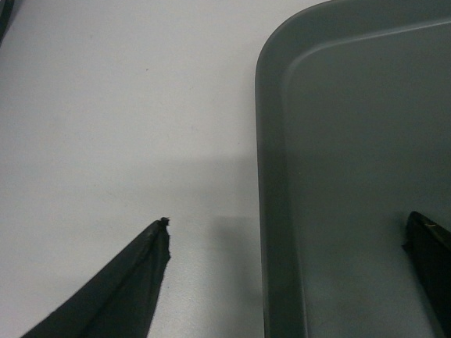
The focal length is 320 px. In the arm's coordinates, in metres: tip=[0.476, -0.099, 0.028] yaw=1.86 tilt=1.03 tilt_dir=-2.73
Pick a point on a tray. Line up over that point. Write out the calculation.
Tray: pixel (377, 83)
Where the gripper would land: (286, 232)
Gap right in the picture ≈ 0.041 m
Gap up in the picture ≈ 0.058 m
Picture right, in the arm's axes = (cos(yaw), sin(yaw)) = (cos(1.86), sin(1.86)) = (-0.285, 0.958)
Picture up, in the arm's axes = (-sin(yaw), cos(yaw)) = (-0.958, -0.285)
Move = gap right × picture right + gap up × picture up = 0.041 × (-0.285, 0.958) + 0.058 × (-0.958, -0.285) = (-0.067, 0.023) m
Target = tip + move = (0.476, -0.099) + (-0.067, 0.023) = (0.409, -0.076) m
Distance to move = √((-0.067)² + 0.023²) = 0.071 m
Lined up before the move (within 0.02 m)? 0.071 ≥ 0.02, so no
